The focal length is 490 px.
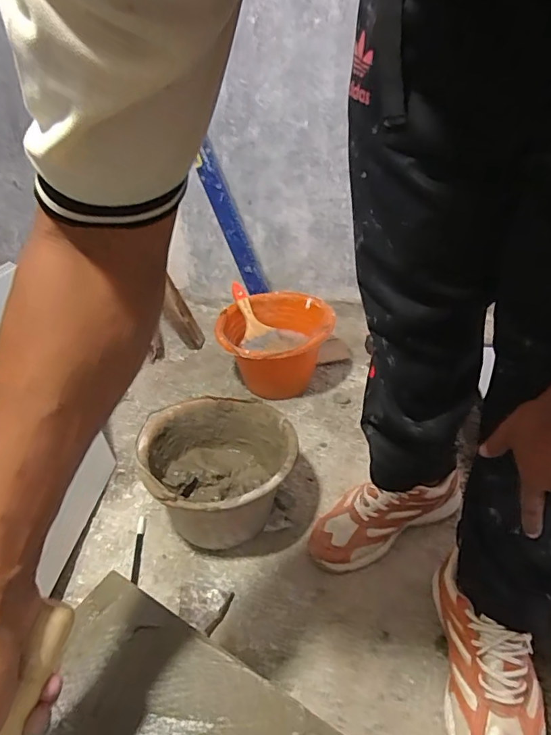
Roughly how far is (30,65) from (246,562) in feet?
2.348

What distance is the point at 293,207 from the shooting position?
1.320 m

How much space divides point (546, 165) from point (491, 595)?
48.2 centimetres

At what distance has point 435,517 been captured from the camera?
0.858m

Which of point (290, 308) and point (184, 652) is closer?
point (184, 652)

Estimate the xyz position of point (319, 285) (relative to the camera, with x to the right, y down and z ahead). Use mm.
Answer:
(133, -246, 1481)

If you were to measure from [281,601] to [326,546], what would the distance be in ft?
0.344

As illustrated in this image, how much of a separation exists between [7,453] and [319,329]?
813 mm

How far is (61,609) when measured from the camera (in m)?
0.339

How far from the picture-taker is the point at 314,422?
3.459 feet

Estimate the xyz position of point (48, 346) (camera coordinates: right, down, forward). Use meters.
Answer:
(-0.141, -0.013, 0.309)

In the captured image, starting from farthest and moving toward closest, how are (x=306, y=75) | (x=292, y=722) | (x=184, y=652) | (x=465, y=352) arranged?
1. (x=306, y=75)
2. (x=465, y=352)
3. (x=184, y=652)
4. (x=292, y=722)

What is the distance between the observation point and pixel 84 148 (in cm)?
25.9

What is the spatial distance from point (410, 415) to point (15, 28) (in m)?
0.624

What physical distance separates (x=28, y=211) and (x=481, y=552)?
0.859 metres

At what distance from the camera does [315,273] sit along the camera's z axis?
1447 millimetres

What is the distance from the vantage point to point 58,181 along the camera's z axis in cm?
28.6

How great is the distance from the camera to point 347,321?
58.56 inches

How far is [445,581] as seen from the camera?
2.200 ft

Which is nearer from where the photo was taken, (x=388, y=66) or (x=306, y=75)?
(x=388, y=66)

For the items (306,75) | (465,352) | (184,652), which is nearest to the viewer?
(184,652)

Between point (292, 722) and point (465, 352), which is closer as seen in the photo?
point (292, 722)

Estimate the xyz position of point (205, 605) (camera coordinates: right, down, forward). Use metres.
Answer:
(-0.099, 0.339, 0.706)
